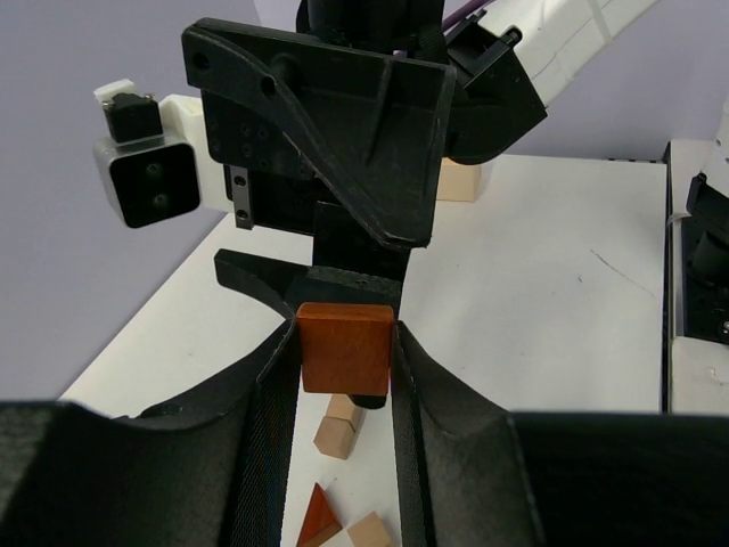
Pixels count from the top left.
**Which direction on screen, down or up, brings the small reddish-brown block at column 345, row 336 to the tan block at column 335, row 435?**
down

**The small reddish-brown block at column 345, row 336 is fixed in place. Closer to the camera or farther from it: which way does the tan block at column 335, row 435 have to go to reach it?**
closer

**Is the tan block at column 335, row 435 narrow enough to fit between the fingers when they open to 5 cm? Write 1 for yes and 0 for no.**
1

